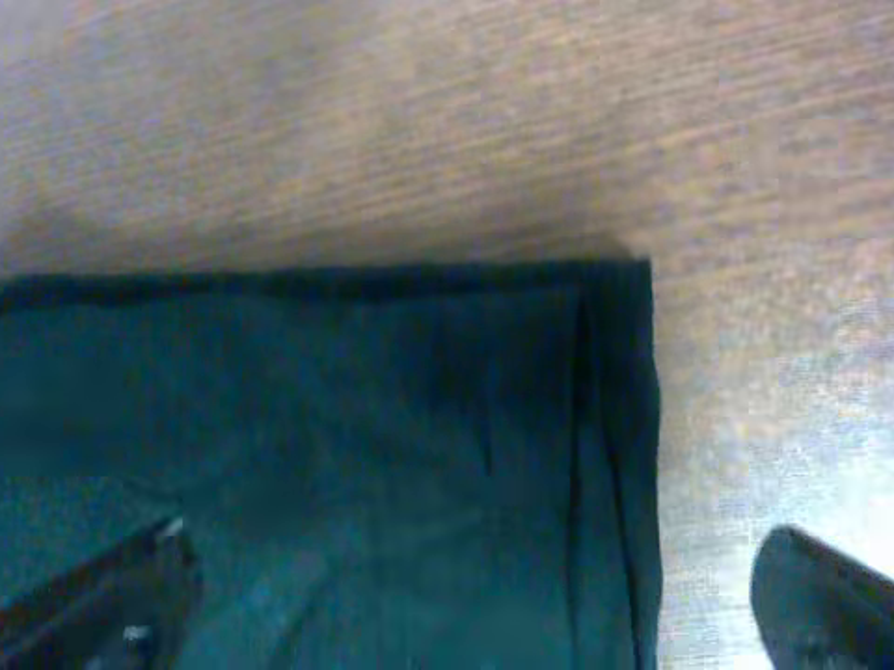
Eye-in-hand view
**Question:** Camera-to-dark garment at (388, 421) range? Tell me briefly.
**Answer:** I'd estimate 15.4 centimeters.

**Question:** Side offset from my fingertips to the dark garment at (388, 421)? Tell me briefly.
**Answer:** Best guess: 2.2 centimeters left.

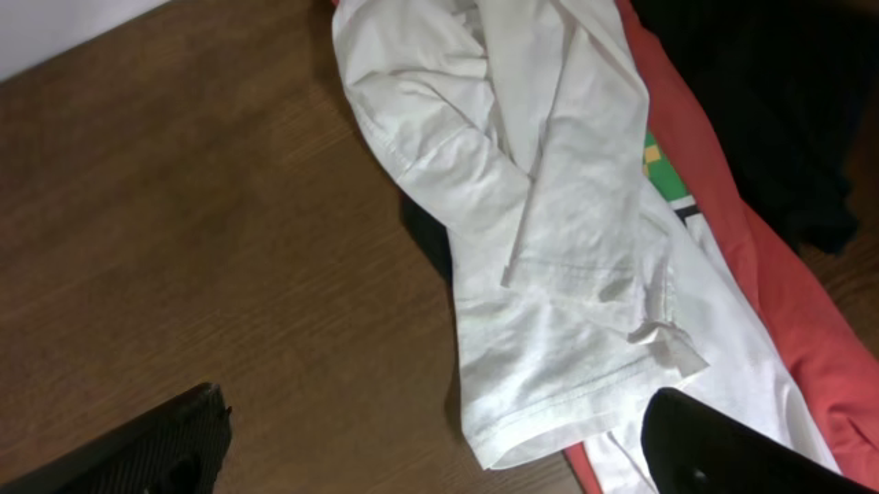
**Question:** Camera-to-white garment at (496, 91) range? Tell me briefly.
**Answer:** I'd estimate 26.8 centimeters.

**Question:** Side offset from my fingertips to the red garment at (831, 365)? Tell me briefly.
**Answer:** Best guess: 23.6 centimeters right.

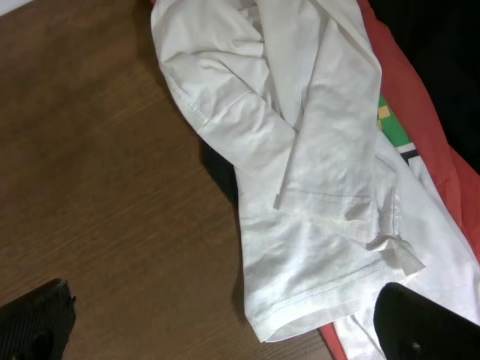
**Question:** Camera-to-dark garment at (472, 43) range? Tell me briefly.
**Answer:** I'd estimate 30.2 centimeters.

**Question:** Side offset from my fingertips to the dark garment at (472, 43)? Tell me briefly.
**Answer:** Best guess: 23.2 centimeters right.

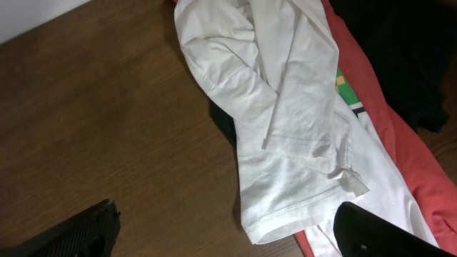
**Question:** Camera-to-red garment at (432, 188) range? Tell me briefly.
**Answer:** I'd estimate 26.4 centimeters.

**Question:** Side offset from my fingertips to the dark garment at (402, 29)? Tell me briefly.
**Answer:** Best guess: 23.1 centimeters right.

